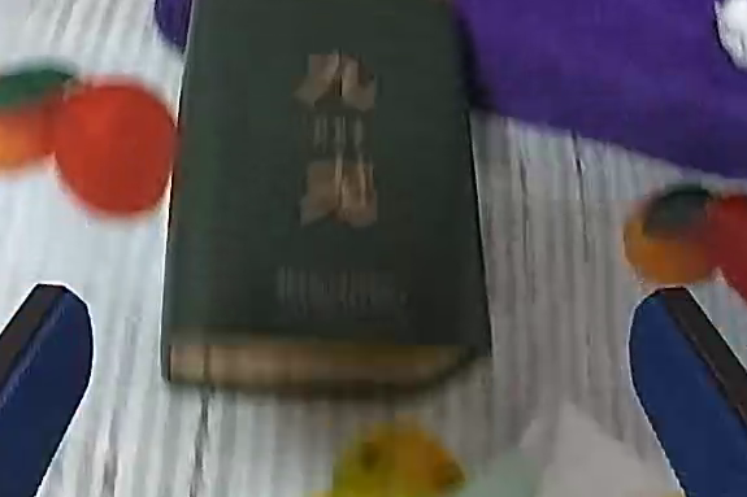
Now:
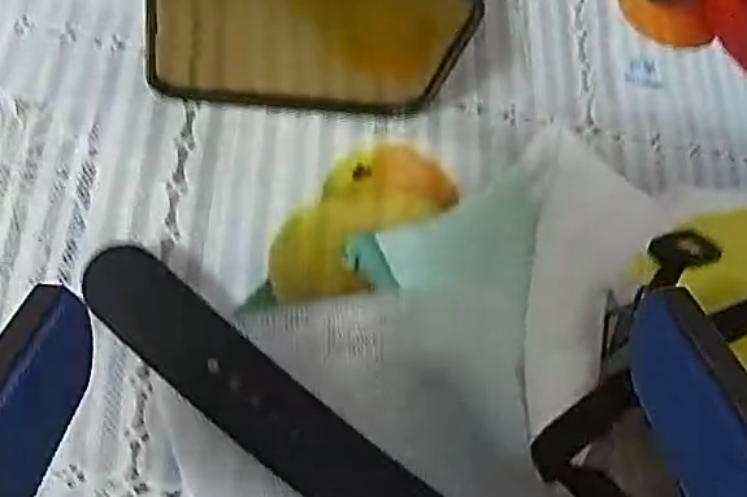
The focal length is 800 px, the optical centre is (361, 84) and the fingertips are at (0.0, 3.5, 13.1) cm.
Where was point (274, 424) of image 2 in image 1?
out of view
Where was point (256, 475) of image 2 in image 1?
out of view
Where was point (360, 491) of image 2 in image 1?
out of view
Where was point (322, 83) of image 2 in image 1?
[332, 373]
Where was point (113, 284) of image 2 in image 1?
out of view
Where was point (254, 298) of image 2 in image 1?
out of view
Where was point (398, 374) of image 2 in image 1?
out of view
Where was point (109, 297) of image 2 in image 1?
out of view
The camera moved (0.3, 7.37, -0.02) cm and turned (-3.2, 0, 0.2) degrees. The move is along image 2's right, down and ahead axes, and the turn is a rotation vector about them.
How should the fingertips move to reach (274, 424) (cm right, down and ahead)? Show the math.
Match in image 1: out of view, so can't triangulate
Depth by eye ≈ 17.1 cm
Right of the camera ≈ -2.0 cm
Down from the camera ≈ 7.8 cm
Offset = (right, down, depth) − fingertips = (-2.0, 7.8, 17.1) − (0.0, 3.5, 13.1) = (-2.0, 4.3, 4.0) cm
Is that point where the fingertips would close? no
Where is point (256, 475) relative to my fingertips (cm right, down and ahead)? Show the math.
Match in image 1: out of view, so can't triangulate
Depth by eye ≈ 17.3 cm
Right of the camera ≈ -2.5 cm
Down from the camera ≈ 9.3 cm
Offset = (right, down, depth) − fingertips = (-2.5, 9.3, 17.3) − (0.0, 3.5, 13.1) = (-2.5, 5.8, 4.2) cm
Is that point where the fingertips would close? no
